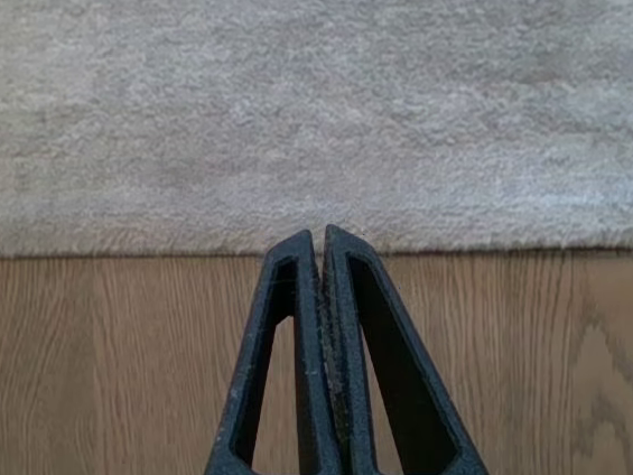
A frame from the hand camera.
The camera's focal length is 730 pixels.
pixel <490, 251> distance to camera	58.6 cm
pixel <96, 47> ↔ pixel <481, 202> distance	32.8 cm
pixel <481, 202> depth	57.6 cm
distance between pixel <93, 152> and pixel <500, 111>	32.2 cm
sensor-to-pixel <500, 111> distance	58.5 cm
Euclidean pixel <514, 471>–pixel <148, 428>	29.5 cm
